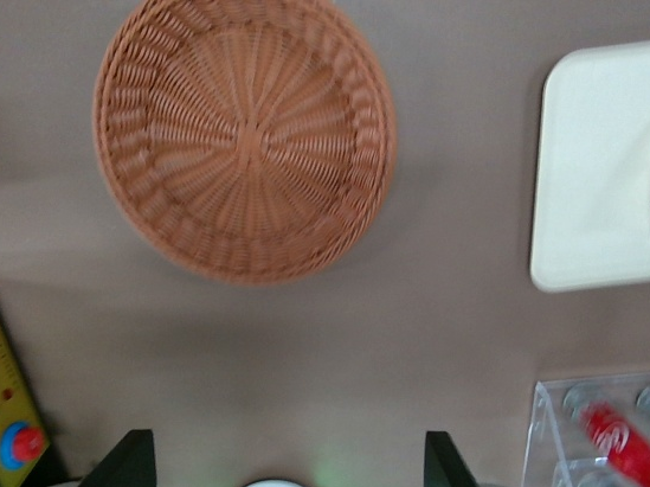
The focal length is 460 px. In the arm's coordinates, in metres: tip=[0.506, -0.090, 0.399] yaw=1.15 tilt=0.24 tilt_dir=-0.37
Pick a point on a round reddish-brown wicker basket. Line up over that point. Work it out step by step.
Round reddish-brown wicker basket: pixel (244, 119)
Spot straight below the gripper: (309, 202)
Offset right in the picture: about -0.065 m
Offset up in the picture: about 0.089 m
Picture right, in the arm's axes = (cos(yaw), sin(yaw)) = (cos(1.15), sin(1.15)) = (0.408, 0.913)
Picture up, in the arm's axes = (-sin(yaw), cos(yaw)) = (-0.913, 0.408)
Move = offset right * picture right + offset up * picture up = -0.065 * (0.408, 0.913) + 0.089 * (-0.913, 0.408) = (-0.108, -0.023) m
Goal = tip + move = (0.506, -0.090) + (-0.108, -0.023) = (0.398, -0.113) m
Length of the move = sqrt((-0.108)^2 + (-0.023)^2) = 0.110 m
Lined up to begin with (within 0.02 m)? 0.110 >= 0.02, so no
